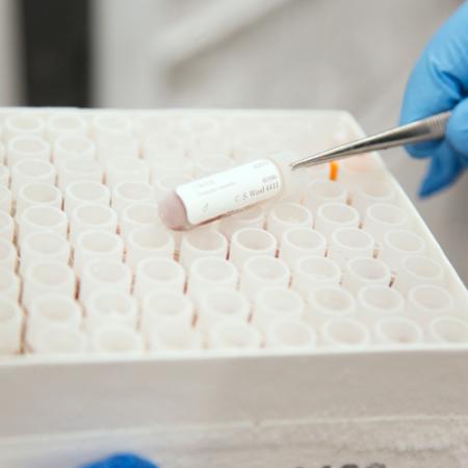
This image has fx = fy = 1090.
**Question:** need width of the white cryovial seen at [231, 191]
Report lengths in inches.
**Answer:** 0.4 inches

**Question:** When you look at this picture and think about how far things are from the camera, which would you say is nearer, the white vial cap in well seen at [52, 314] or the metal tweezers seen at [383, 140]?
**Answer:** The white vial cap in well

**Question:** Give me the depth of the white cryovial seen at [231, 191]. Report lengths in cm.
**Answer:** 29.3 centimeters

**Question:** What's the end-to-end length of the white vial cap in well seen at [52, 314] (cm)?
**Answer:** 1.3 centimeters

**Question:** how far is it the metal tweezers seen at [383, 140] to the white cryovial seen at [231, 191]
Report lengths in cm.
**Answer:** 5.5 centimeters

